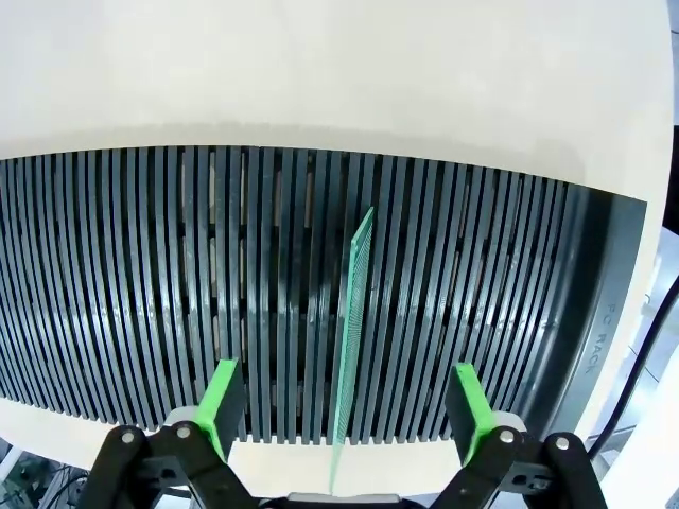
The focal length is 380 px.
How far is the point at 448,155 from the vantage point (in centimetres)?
19.9

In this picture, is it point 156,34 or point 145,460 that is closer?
point 145,460

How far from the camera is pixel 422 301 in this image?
0.663 ft

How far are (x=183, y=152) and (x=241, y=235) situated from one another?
5.2 centimetres

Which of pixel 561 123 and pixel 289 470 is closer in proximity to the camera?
pixel 561 123

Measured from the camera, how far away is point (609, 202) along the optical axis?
172 mm

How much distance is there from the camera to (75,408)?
0.209 m

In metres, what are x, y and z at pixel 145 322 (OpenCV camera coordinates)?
(-0.107, 0.032, 0.190)

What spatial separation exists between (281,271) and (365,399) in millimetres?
94

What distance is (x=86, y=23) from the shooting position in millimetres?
154

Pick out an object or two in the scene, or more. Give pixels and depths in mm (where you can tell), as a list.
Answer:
- long black slotted rack [128,276]: 185 mm
- thin board [352,329]

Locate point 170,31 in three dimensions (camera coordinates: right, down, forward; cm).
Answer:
(-9.2, -12.7, 16.4)

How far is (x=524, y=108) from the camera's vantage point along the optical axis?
19.3 cm

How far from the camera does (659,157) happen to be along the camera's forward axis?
0.208 meters

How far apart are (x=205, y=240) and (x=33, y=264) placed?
119 millimetres

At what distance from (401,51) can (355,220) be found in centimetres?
9.6

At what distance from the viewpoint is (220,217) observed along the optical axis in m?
0.177

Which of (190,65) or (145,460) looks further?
(190,65)
